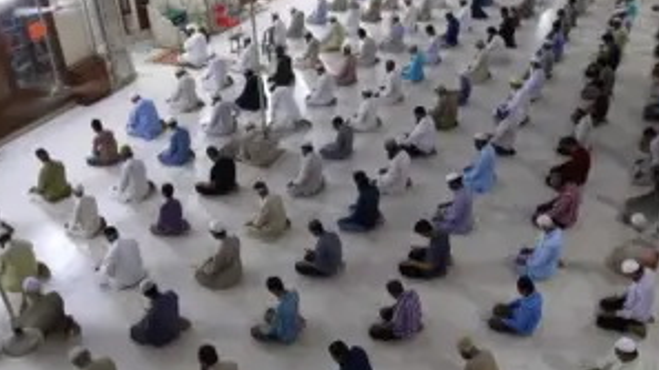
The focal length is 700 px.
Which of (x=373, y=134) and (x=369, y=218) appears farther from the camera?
(x=373, y=134)

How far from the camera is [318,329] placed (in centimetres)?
685

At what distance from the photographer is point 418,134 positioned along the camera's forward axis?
9333 millimetres

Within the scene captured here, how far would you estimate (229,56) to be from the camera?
42.8ft

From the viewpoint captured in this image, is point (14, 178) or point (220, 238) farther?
point (14, 178)

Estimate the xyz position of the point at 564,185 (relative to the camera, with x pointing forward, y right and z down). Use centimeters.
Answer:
(838, 285, -1)

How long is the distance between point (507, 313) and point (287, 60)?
20.6ft

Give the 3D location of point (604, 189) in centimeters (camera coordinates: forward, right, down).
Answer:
(870, 346, 5)

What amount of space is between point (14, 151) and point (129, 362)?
4.99 m

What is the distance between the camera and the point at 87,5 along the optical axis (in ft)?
36.6

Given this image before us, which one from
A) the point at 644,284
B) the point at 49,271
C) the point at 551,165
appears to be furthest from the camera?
the point at 551,165

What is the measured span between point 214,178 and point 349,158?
6.24ft

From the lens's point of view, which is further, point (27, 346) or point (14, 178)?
point (14, 178)

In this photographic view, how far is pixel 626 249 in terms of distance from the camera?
24.2 feet

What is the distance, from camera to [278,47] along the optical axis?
473 inches

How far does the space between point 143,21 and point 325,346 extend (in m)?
10.1

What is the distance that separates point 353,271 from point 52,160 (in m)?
4.26

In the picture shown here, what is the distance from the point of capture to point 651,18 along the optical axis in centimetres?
1386

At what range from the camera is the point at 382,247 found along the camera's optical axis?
787 centimetres

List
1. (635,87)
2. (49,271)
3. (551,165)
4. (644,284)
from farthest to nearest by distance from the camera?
(635,87)
(551,165)
(49,271)
(644,284)

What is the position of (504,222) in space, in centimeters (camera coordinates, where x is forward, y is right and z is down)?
(815, 206, 43)

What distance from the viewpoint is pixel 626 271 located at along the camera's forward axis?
22.2 feet

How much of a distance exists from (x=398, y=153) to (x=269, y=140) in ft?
6.28
